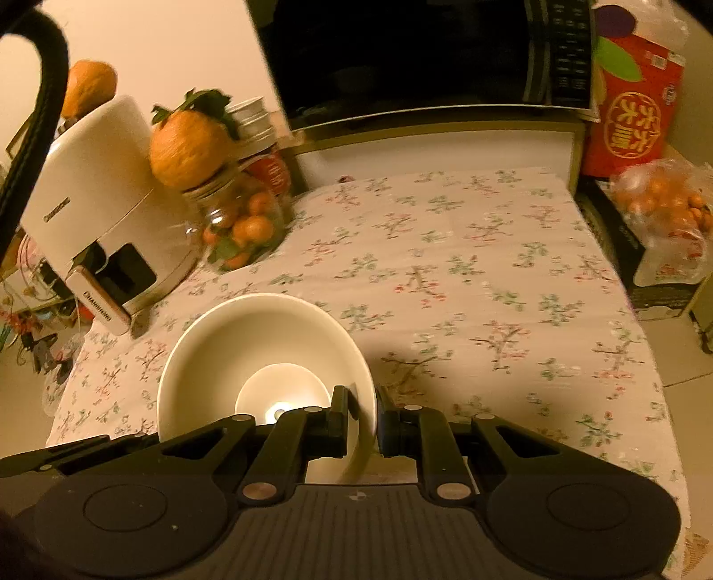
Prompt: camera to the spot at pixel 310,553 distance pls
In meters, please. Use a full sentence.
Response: Along the camera's viewing axis, the spot at pixel 310,553 is 0.040m out.

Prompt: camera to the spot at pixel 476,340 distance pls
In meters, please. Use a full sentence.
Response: Along the camera's viewing axis, the spot at pixel 476,340 is 0.276m out.

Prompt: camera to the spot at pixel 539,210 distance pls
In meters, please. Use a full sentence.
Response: Along the camera's viewing axis, the spot at pixel 539,210 is 0.367m out.

